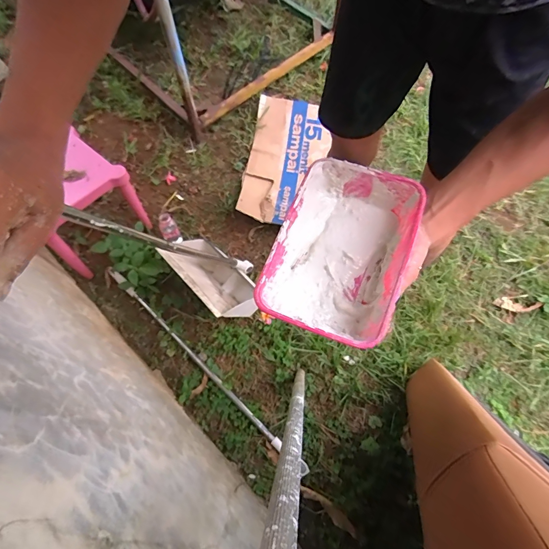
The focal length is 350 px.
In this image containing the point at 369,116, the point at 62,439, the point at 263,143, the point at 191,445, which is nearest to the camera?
the point at 62,439

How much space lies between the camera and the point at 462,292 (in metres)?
1.003

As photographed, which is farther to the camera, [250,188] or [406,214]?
[250,188]

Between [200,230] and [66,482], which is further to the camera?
[200,230]

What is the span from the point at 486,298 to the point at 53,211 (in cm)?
109.9

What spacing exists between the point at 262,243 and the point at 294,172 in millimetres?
289

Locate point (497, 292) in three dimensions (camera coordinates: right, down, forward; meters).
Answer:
(0.654, 0.054, 1.029)

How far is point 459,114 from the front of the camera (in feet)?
1.654

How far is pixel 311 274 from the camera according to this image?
361 millimetres

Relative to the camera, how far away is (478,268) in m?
1.050

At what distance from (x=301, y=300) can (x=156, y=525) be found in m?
0.262

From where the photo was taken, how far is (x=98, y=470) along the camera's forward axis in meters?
0.331

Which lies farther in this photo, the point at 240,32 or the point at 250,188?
the point at 240,32

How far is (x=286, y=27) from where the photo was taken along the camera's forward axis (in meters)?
1.455

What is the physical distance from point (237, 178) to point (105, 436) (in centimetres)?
96.9

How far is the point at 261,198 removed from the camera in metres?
1.136

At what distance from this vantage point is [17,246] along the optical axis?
0.251m

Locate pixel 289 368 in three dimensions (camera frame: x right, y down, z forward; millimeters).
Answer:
(40, 250, 933)

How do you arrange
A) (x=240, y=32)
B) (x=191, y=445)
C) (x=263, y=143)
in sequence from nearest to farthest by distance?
1. (x=191, y=445)
2. (x=263, y=143)
3. (x=240, y=32)

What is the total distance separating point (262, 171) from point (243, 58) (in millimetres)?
559

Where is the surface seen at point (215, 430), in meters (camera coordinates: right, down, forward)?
(-0.146, 0.389, 0.874)

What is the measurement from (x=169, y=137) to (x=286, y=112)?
439 millimetres

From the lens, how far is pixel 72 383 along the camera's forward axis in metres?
0.439
